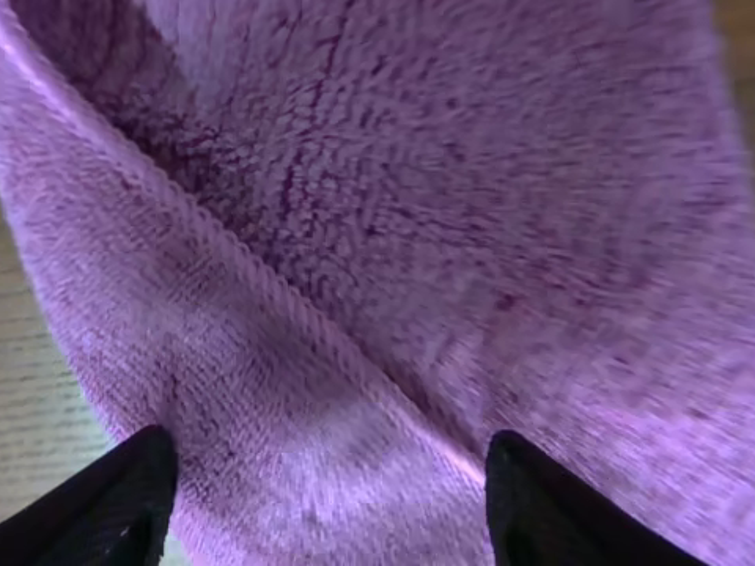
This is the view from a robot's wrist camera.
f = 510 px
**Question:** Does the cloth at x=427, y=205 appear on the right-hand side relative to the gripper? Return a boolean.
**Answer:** True

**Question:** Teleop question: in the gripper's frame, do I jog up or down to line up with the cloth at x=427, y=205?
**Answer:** Up.

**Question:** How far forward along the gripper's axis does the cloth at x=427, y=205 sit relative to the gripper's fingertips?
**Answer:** 3.6 centimetres.

